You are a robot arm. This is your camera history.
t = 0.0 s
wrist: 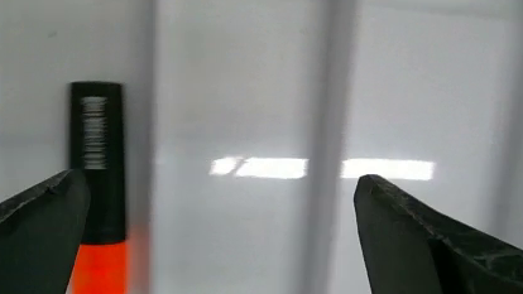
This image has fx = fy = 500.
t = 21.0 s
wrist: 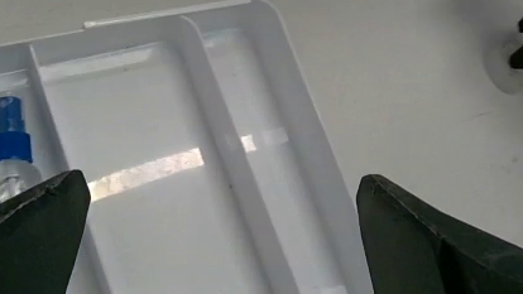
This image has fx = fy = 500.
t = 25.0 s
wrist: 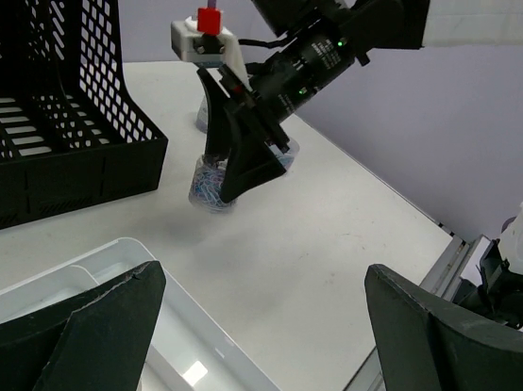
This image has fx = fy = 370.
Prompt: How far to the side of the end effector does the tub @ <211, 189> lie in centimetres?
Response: Left: 7.2 centimetres.

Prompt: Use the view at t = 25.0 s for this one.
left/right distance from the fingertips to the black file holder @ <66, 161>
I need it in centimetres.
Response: Left: 22.0 centimetres.

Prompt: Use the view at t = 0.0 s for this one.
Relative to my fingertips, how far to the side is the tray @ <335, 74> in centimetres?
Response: Right: 5.3 centimetres.

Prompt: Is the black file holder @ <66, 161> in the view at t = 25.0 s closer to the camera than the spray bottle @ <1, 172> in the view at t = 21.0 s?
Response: No.

